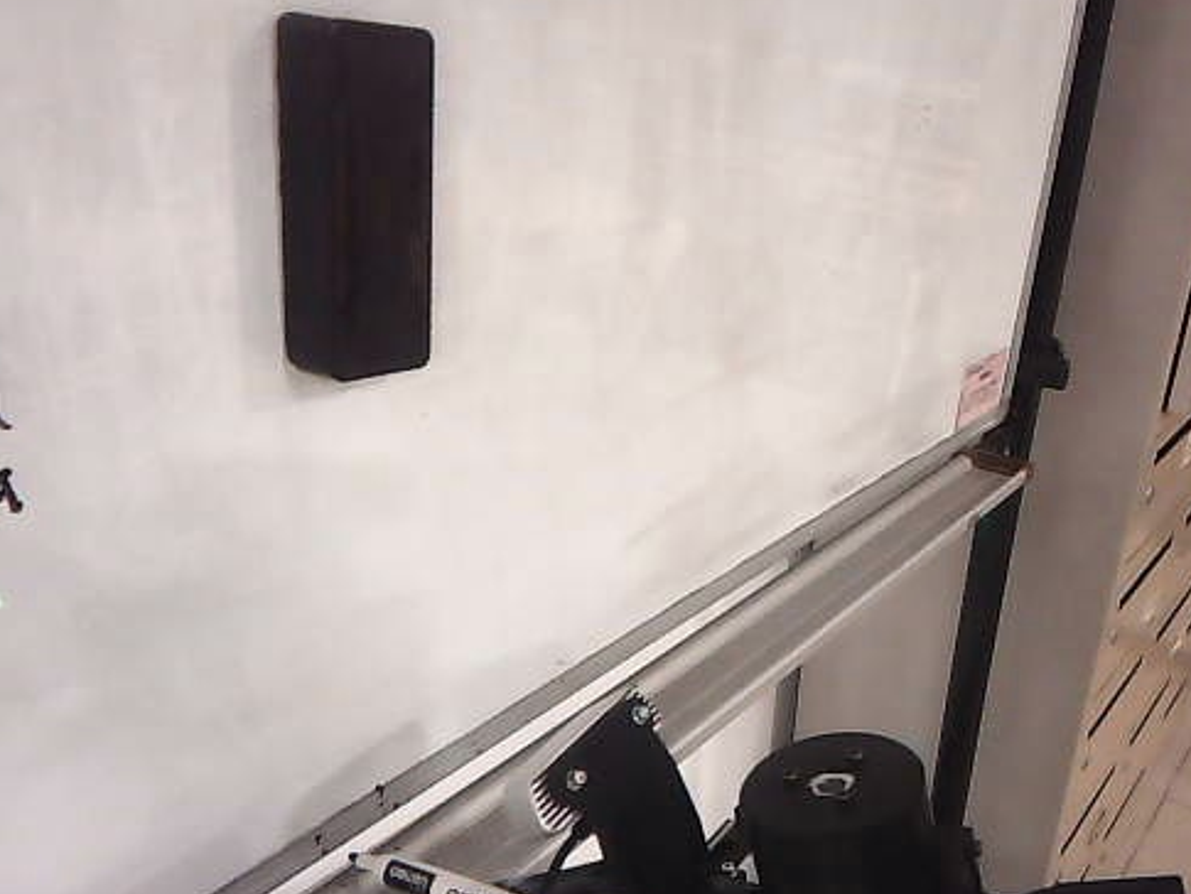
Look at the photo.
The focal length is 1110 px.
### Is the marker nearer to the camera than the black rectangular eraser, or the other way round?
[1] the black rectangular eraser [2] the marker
1

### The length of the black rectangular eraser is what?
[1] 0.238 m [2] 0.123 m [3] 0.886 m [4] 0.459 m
2

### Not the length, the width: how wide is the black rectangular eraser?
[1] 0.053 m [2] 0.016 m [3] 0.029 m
1

